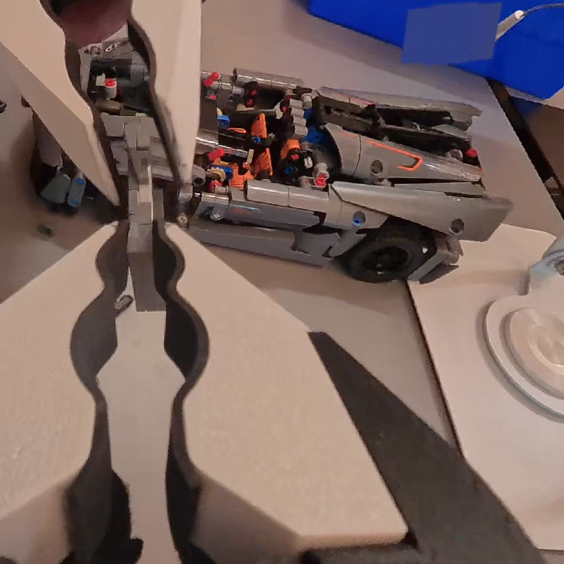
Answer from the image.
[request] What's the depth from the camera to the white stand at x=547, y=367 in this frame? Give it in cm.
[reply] 38.6 cm.
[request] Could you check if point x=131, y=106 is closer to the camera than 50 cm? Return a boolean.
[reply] True
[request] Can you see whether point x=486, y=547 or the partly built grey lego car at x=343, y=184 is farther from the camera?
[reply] The partly built grey lego car at x=343, y=184.
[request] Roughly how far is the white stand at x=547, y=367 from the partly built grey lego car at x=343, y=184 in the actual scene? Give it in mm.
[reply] 171 mm.
